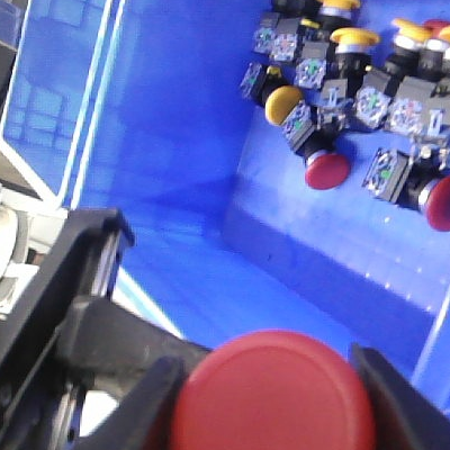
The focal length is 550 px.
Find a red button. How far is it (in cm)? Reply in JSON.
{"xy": [273, 435], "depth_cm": 9.3}
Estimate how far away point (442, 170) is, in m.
0.354
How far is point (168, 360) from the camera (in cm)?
11.0
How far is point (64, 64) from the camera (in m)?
0.915
